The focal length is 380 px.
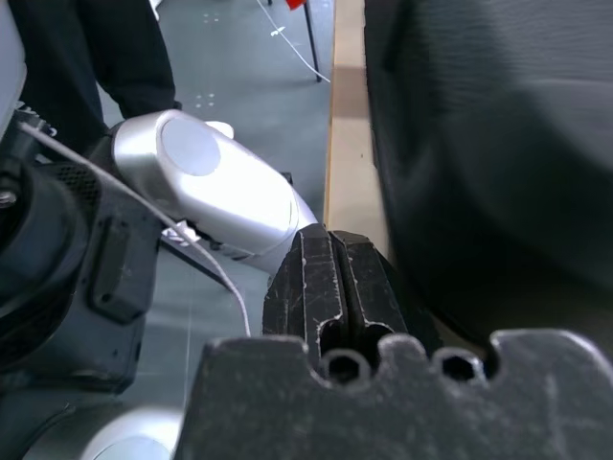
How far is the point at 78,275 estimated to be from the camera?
232 mm

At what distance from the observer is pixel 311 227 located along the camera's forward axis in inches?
3.45

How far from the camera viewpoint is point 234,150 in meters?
0.35

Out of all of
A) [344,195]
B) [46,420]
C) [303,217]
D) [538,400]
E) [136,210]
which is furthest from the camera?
[303,217]

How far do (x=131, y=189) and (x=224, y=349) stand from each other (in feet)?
0.97

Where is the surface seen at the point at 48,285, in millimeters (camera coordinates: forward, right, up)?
(219, -151, -34)

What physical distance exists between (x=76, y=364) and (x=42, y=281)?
0.06 meters

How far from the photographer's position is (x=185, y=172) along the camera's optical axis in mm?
311

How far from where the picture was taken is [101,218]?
0.26 m

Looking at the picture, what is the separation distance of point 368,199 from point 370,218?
11 millimetres

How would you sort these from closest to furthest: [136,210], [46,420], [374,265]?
[374,265], [46,420], [136,210]

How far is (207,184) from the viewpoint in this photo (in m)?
0.32

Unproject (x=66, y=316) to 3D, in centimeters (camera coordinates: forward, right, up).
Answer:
(21.9, -14.0, -5.3)

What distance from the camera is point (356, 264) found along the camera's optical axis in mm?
73

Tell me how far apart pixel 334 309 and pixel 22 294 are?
0.22 metres

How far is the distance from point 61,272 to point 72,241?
20 mm

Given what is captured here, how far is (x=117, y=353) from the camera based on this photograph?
25.8 cm

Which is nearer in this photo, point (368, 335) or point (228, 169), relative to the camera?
point (368, 335)

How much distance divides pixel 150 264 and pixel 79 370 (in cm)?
8.3

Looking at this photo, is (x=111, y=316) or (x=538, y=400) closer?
(x=538, y=400)

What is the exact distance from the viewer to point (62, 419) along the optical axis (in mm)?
231

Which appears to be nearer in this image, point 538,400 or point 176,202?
point 538,400

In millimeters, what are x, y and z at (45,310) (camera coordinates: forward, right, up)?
(220, -153, -50)
